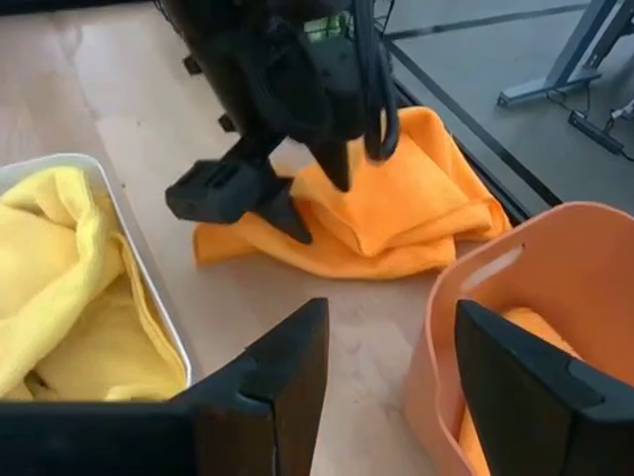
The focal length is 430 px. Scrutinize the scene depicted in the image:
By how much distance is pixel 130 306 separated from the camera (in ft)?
0.928

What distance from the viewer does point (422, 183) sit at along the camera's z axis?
0.373 meters

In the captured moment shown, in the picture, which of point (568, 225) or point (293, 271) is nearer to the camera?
point (568, 225)

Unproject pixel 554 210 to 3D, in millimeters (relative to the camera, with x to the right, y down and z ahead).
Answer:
(149, -17, 257)

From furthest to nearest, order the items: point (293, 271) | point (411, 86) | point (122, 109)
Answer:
point (411, 86)
point (122, 109)
point (293, 271)

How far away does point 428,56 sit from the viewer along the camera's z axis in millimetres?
2226

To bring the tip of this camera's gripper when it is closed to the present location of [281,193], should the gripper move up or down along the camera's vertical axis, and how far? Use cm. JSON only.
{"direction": "up", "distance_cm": 4.8}

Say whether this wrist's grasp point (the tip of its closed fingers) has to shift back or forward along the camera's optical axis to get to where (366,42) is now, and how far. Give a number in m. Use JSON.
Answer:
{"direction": "forward", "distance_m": 0.119}

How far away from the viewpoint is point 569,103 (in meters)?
2.117

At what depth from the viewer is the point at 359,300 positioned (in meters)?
0.342

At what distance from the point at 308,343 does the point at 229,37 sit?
0.680 feet

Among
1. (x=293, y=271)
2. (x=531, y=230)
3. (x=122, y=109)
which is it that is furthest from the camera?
(x=122, y=109)

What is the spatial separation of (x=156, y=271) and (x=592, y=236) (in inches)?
12.45

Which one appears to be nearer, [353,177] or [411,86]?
[353,177]

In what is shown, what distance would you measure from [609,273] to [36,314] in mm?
347

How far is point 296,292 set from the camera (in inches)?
13.43

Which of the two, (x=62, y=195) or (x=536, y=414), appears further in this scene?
(x=62, y=195)

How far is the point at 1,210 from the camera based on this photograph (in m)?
0.265

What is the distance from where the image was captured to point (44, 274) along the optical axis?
26.1cm

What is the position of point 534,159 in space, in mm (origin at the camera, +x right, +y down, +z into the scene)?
(963, -349, 1823)

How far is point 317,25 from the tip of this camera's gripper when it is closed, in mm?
176

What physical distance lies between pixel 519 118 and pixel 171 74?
192.9cm

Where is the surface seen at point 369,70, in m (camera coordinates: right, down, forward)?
(0.029, -0.091, 0.232)

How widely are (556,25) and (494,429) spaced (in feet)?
10.739

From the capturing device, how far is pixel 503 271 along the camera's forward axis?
28.5 centimetres

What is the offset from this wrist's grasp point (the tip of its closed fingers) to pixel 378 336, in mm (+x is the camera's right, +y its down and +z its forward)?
(27, 56, 217)

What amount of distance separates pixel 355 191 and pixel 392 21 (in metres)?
2.374
